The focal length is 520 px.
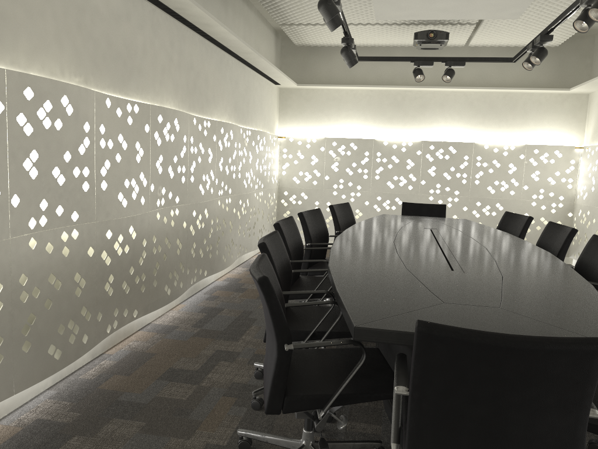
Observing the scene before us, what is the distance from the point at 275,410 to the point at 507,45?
18.0ft

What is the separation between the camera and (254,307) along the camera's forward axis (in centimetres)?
391

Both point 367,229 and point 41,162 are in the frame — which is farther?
point 367,229

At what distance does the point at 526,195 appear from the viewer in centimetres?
616

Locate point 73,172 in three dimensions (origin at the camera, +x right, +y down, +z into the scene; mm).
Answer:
(-1098, -255, 2526)

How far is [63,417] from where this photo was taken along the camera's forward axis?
2.17 m

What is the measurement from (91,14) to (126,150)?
71 centimetres

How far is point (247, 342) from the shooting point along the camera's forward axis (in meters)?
3.15

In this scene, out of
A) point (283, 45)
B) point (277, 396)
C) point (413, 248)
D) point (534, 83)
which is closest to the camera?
point (277, 396)

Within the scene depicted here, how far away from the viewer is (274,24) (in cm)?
607

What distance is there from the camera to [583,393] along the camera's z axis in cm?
118

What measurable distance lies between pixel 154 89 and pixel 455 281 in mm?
2249

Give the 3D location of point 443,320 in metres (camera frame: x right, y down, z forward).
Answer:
(0.43, 0.29, 1.56)

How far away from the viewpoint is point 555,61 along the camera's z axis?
6066 millimetres

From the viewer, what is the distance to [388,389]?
1690 millimetres

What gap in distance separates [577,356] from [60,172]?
2.14 m

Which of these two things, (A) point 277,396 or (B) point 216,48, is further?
(B) point 216,48

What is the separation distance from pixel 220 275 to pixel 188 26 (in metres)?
2.21

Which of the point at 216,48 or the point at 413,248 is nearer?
the point at 413,248

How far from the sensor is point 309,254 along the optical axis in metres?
3.60

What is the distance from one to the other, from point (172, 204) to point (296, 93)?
11.6 feet

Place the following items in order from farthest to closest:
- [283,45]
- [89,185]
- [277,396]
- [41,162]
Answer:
[283,45]
[89,185]
[41,162]
[277,396]

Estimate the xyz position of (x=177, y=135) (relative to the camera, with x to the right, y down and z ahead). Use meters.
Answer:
(-0.82, -0.61, 3.52)
